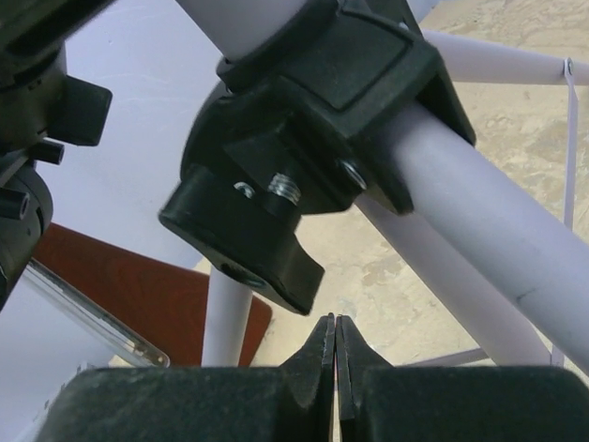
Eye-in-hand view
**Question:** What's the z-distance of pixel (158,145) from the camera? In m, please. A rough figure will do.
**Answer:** 0.53 m

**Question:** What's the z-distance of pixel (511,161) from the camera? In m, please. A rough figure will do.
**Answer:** 0.31 m

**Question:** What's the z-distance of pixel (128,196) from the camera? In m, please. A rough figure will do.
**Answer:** 0.54 m

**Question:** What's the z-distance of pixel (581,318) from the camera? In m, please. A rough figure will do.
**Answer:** 0.06 m

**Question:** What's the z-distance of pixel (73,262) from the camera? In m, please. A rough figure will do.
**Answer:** 0.31 m

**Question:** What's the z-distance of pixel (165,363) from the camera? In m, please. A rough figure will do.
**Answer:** 0.33 m

